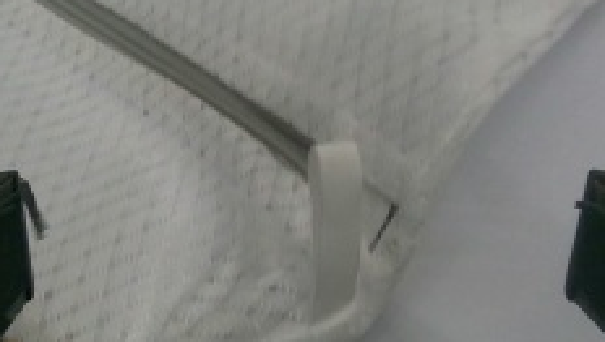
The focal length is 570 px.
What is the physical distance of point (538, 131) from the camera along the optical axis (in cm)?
17.0

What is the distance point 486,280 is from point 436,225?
0.018 metres

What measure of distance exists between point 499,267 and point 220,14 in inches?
4.19

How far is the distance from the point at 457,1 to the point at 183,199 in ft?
0.311

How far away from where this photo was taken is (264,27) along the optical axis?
0.545 feet

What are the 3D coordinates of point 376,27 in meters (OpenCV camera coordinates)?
(0.020, -0.040, 0.161)

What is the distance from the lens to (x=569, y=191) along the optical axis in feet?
0.527

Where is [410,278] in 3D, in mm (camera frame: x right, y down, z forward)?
(27, 27, 150)

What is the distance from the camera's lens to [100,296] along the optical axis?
131 millimetres

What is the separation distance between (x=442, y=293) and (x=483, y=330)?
1.3 centimetres

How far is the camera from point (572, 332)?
143 millimetres

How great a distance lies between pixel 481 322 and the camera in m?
0.145

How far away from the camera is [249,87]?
0.162 m

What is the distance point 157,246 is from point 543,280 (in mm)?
98

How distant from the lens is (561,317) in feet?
0.476

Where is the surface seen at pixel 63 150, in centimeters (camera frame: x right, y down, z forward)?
(-6.9, -0.6, 15.8)

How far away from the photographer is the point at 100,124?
162mm

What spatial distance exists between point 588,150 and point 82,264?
140 millimetres
